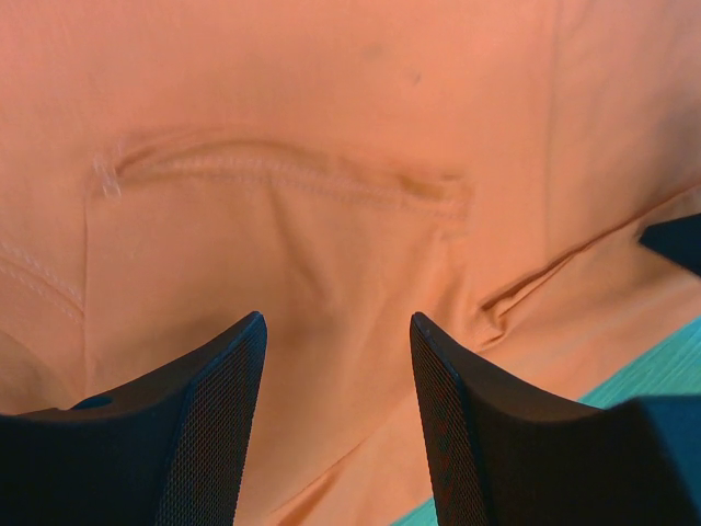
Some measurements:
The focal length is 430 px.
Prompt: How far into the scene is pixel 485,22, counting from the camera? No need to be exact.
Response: 193 millimeters.

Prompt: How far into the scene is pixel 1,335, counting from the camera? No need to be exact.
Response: 138 millimeters.

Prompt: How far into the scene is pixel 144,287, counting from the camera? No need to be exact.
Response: 154 millimeters.

